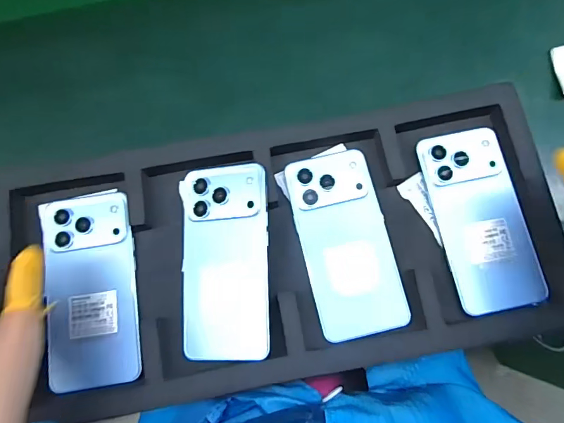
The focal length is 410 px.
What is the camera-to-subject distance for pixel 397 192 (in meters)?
0.381

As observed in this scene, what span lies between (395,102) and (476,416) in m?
0.272

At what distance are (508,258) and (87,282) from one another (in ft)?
1.207

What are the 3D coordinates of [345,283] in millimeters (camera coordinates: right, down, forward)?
(56, 63, 359)

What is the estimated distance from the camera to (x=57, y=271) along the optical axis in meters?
0.365

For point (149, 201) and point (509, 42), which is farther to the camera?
point (509, 42)

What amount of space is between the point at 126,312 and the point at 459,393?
288mm

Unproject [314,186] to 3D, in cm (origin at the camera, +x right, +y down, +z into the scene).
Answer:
(3.0, -2.3, 37.5)

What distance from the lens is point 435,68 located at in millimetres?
407

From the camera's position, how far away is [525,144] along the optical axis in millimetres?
367

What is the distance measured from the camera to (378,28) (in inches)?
16.58

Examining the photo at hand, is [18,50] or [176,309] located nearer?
[176,309]

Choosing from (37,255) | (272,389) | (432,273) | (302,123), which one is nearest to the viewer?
(37,255)

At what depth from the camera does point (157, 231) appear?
14.65 inches

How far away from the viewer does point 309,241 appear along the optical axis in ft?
1.202

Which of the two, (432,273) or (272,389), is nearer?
(432,273)

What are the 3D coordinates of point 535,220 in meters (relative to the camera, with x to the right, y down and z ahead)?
(0.224, 0.008, 0.359)

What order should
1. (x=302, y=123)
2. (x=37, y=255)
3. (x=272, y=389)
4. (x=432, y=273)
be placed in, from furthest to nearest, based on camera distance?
(x=272, y=389)
(x=302, y=123)
(x=432, y=273)
(x=37, y=255)

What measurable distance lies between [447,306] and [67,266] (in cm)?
33.0

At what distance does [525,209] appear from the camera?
1.191 ft

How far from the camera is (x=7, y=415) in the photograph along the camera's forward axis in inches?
9.86

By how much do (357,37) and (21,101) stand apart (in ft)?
1.148

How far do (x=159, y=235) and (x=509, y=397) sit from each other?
3.277ft
